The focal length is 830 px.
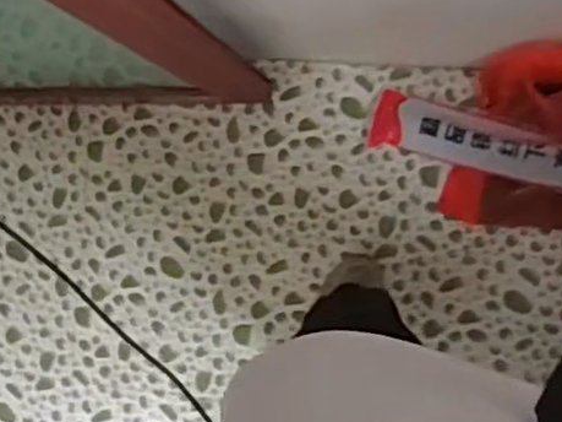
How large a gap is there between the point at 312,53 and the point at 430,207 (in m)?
0.317

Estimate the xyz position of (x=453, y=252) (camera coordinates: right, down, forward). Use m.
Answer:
(0.281, 0.067, 1.336)

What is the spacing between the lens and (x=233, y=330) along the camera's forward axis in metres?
1.415

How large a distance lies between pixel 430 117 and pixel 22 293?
77.0 centimetres

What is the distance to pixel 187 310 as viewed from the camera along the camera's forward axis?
1430 millimetres

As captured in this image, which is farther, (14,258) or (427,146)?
(14,258)

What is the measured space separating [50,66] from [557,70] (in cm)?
83.9

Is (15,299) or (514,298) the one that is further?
(15,299)

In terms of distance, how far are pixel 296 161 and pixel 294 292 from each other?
0.720 feet

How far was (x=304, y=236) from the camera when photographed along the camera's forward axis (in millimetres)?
1380

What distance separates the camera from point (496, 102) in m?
1.277

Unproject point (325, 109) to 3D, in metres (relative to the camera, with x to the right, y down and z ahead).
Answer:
(0.073, -0.167, 1.379)

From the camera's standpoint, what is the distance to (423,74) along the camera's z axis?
4.421 feet

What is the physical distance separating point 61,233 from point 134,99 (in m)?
0.271

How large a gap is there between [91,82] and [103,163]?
0.460 feet

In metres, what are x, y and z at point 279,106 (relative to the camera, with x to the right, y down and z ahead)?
(-0.002, -0.174, 1.385)

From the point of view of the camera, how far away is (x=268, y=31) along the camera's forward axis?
1348mm

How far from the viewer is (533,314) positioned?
1.299 m

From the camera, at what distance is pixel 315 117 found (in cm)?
138.2

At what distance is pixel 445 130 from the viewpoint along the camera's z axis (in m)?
1.297
